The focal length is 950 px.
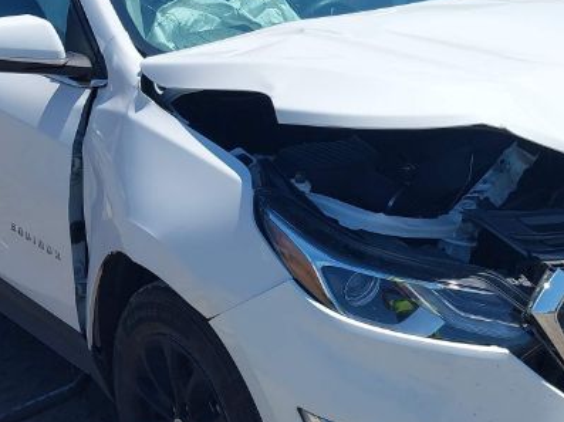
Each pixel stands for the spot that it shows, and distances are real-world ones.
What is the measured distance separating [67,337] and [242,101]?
1028 mm

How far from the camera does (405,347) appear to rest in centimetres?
201

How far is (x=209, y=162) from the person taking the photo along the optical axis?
237 cm

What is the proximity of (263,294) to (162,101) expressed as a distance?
70 cm

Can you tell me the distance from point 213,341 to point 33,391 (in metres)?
1.66

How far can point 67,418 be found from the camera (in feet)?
11.6

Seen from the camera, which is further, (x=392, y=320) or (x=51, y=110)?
(x=51, y=110)

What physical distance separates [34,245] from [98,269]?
0.47 m

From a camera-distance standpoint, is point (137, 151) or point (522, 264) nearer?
point (522, 264)

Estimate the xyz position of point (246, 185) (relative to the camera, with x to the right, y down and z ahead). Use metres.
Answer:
(-0.08, -0.06, 2.28)

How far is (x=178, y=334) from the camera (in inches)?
96.4

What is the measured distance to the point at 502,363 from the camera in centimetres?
199

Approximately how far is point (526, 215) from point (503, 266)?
0.48 feet

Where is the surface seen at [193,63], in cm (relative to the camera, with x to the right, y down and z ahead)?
(-23, -38, 249)

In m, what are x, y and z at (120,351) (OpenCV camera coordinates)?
(-0.46, 0.40, 2.75)

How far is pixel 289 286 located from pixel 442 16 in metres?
1.25

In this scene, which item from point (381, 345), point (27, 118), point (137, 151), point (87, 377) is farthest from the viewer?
point (87, 377)

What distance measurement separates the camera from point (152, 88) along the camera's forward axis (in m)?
2.61

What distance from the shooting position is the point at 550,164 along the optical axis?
103 inches

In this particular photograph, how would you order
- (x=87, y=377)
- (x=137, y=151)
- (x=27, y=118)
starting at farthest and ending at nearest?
(x=87, y=377)
(x=27, y=118)
(x=137, y=151)

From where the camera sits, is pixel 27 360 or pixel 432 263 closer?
pixel 432 263

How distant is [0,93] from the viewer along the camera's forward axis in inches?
125

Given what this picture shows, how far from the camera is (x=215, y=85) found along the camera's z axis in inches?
95.0
